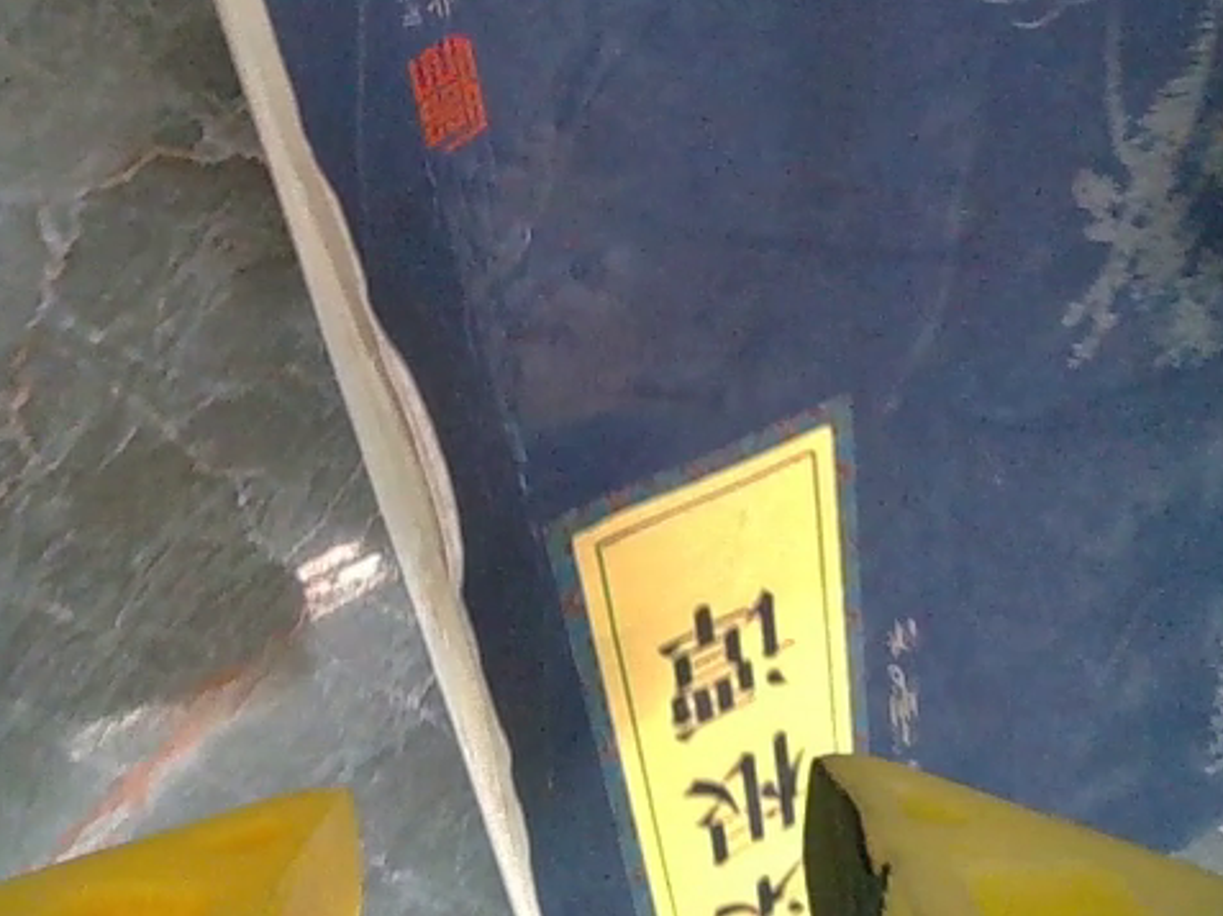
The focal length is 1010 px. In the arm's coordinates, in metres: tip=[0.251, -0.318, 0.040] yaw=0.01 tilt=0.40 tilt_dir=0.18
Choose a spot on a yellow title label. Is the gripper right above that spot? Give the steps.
Yellow title label: pixel (744, 745)
Spot straight below the gripper: (534, 730)
Offset right in the picture: about 0.025 m
Offset up in the picture: about -0.009 m
Picture right, in the arm's axes = (cos(yaw), sin(yaw)) = (cos(0.01), sin(0.01)) = (1.000, 0.010)
Picture up, in the arm's axes = (-sin(yaw), cos(yaw)) = (-0.010, 1.000)
Move = offset right * picture right + offset up * picture up = 0.025 * (1.000, 0.010) + (-0.009) * (-0.010, 1.000) = (0.025, -0.009) m
Target = tip + move = (0.251, -0.318) + (0.025, -0.009) = (0.276, -0.327) m
Length of the move = sqrt(0.025^2 + (-0.009)^2) = 0.027 m
Lined up (within 0.02 m)? 0.027 >= 0.02, so no
